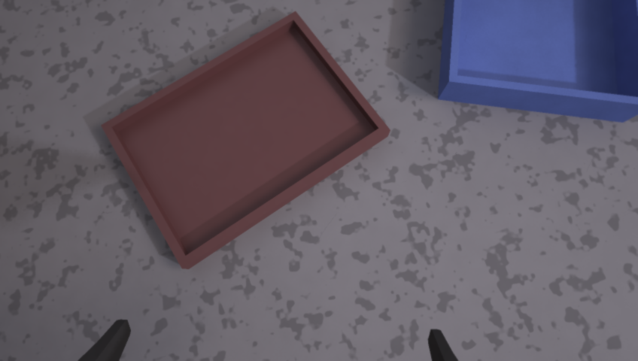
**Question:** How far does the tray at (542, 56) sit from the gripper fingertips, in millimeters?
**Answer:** 234 millimeters

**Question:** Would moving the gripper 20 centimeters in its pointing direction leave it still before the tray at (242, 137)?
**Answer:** Nope

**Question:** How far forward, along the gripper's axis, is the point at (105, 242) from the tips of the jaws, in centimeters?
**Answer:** 9.0 centimeters

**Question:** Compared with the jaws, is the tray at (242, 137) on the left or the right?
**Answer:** Left

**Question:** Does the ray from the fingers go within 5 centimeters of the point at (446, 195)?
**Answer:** Nope

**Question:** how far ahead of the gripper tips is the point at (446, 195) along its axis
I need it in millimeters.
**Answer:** 108 millimeters

